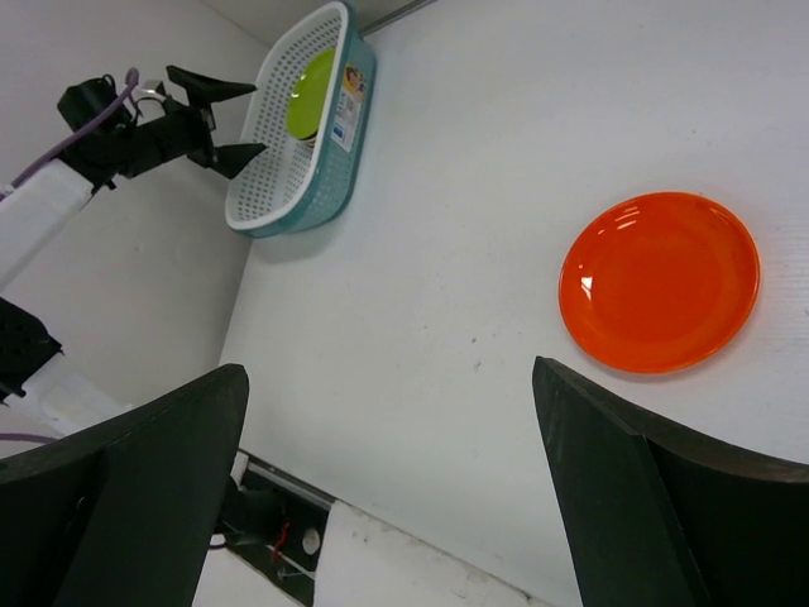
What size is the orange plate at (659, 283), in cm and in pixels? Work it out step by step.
Actual span ~ 14.6 cm
Opposite edges: (560, 282), (757, 282)
Span in pixels = 757 - 560 = 197 px
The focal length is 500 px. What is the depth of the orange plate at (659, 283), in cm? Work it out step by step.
Depth = focal length * actual span / span in pixels = 500 * 14.6 / 197 = 37.1 cm
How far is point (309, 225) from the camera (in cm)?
72.4
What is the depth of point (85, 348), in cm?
74.4
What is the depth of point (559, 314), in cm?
45.4
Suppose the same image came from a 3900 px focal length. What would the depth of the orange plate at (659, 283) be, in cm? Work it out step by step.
Depth = focal length * actual span / span in pixels = 3900 * 14.6 / 197 = 289.0 cm
